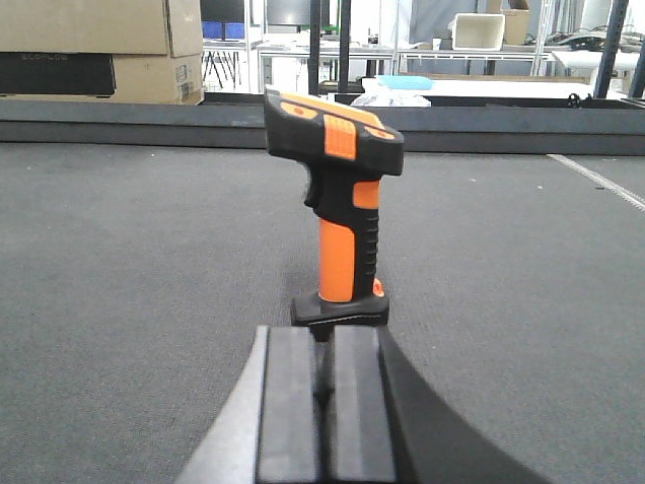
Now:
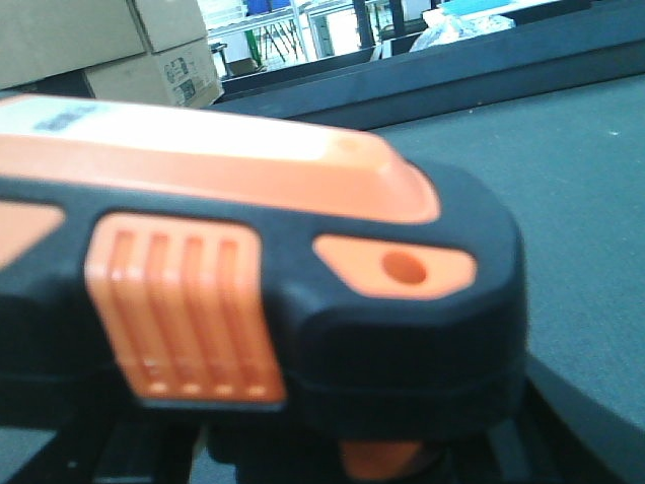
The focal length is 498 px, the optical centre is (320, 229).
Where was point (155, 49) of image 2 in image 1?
[174, 54]
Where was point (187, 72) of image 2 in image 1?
[186, 77]
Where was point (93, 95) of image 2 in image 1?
[114, 76]
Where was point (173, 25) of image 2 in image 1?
[185, 40]
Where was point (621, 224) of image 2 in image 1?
[463, 218]
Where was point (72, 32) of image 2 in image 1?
[113, 25]
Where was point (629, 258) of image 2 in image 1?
[463, 231]
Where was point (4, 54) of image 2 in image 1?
[49, 26]
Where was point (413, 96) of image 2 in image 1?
hidden
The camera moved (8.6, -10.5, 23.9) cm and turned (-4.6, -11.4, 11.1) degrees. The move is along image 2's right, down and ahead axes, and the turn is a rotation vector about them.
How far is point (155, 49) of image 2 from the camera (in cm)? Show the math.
Same point in image 1: (174, 54)
Lens distortion: small
Corrected for the turn = (174, 54) rotated by (4.6, 11.4, -11.1) degrees = (240, 39)
Parallax in x = 240 - 155 = 85 px
Pixels from centre = 240 - 320 = -80 px
Depth = (focal length * move right - pixels from centre * move ahead) / parallax = (498 * 8.6 - (-80) * 23.9) / 85 = (4282.8 - (-1912)) / 85 = 6194.8 / 85 = 72.9 cm
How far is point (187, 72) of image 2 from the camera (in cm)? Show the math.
Same point in image 1: (186, 77)
Lens distortion: small
Corrected for the turn = (186, 77) rotated by (4.6, 11.4, -11.1) degrees = (256, 58)
Parallax in x = 256 - 187 = 69 px
Pixels from centre = 256 - 320 = -64 px
Depth = (focal length * move right - pixels from centre * move ahead) / parallax = (498 * 8.6 - (-64) * 23.9) / 69 = (4282.8 - (-1529.6)) / 69 = 5812.4 / 69 = 84.2 cm
